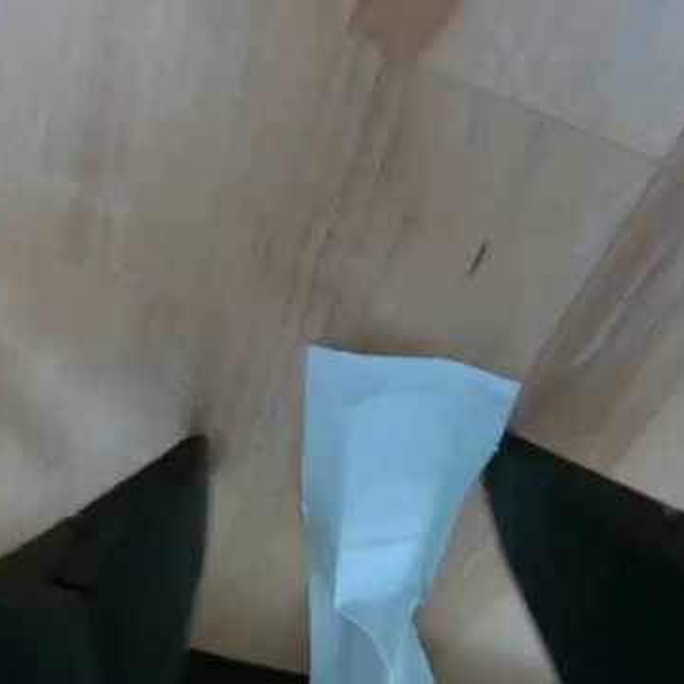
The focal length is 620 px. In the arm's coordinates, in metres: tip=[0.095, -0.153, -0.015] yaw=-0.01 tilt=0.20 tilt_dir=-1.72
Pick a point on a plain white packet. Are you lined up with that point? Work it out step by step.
Plain white packet: at (405, 415)
Spot straight below the gripper: (343, 455)
Offset right in the image ≈ 0.009 m
Offset up in the image ≈ 0.015 m
Image right, in the arm's axes = (cos(yaw), sin(yaw)) = (cos(-0.01), sin(-0.01)) = (1.000, -0.010)
Image up, in the arm's axes = (-sin(yaw), cos(yaw)) = (0.010, 1.000)
Move = offset right × image right + offset up × image up = 0.009 × (1.000, -0.010) + 0.015 × (0.010, 1.000) = (0.009, 0.015) m
New position = tip + move = (0.095, -0.153) + (0.009, 0.015) = (0.104, -0.138) m
Length of the move = √(0.009² + 0.015²) = 0.017 m
Lined up (within 0.02 m)? 0.017 < 0.02, so yes
